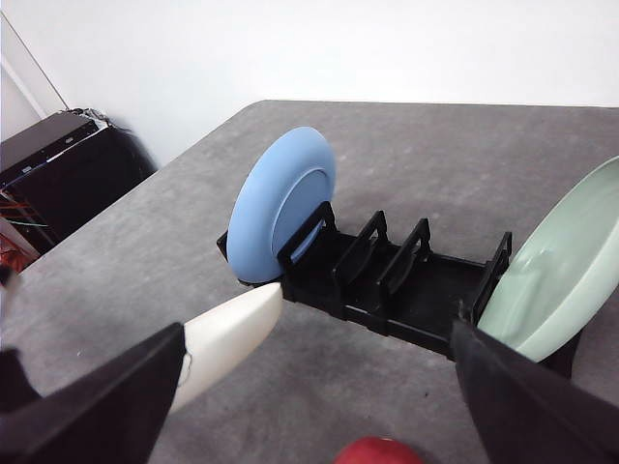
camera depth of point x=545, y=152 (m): 0.61
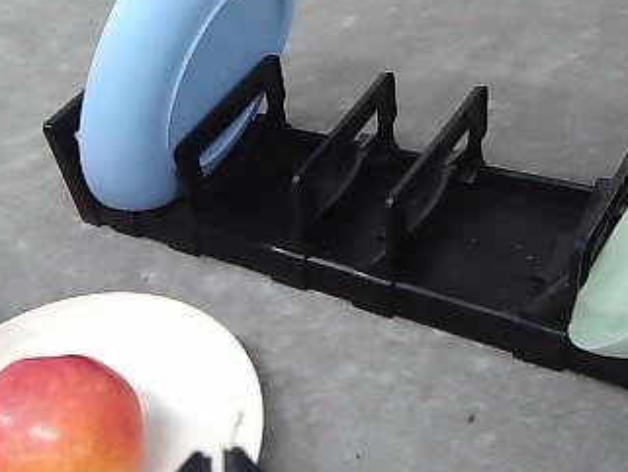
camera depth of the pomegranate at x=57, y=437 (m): 0.36
